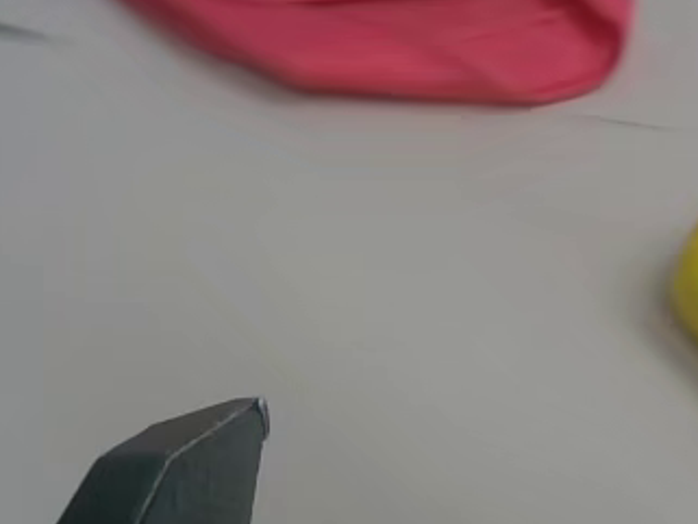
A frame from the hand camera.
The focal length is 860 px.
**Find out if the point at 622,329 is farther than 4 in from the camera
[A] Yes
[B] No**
A

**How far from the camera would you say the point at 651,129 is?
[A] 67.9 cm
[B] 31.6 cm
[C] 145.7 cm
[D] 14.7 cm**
B

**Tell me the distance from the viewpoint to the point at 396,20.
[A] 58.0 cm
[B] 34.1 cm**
B

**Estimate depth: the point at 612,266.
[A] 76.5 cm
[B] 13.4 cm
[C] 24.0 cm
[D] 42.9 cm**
C

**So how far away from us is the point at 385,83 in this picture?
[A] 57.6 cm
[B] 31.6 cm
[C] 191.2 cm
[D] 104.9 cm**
B

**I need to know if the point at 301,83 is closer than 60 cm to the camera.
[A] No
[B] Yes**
B

